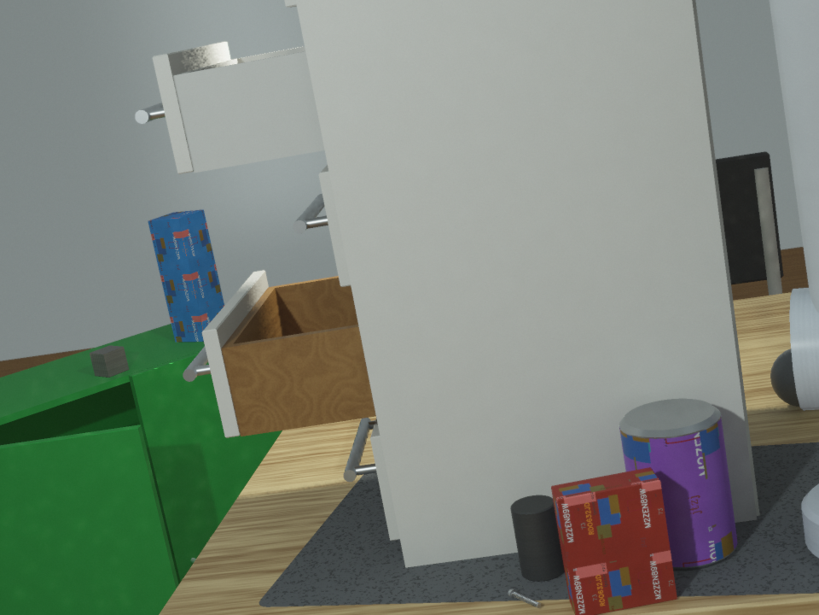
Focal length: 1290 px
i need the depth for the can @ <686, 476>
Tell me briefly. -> It's 36.3 inches away.
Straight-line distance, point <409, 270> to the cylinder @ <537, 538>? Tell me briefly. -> Somewhere around 8.7 inches.
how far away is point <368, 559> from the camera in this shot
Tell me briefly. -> Looks like 42.0 inches.
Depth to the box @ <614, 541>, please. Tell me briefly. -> 35.2 inches.
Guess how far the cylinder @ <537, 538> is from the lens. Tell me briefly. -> Depth: 37.8 inches.
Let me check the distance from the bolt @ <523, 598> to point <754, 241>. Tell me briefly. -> 74.2 inches
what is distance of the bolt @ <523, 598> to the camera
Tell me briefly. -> Depth: 37.0 inches.
